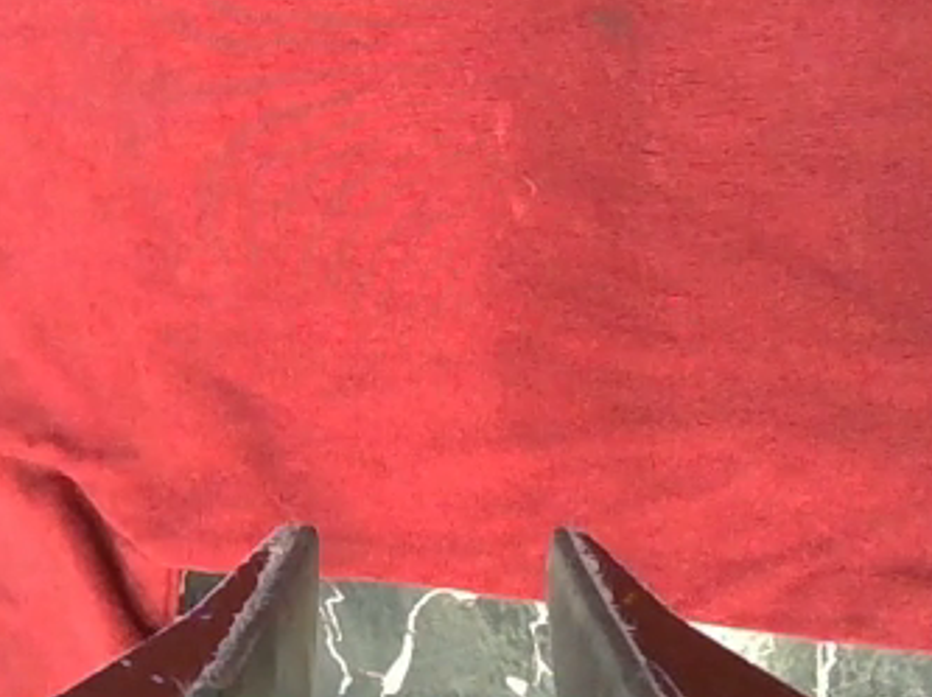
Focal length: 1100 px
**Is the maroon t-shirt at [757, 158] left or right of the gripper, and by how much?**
Best guess: 2.2 inches to the right.

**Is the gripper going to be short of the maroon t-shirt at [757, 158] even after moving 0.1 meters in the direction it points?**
no

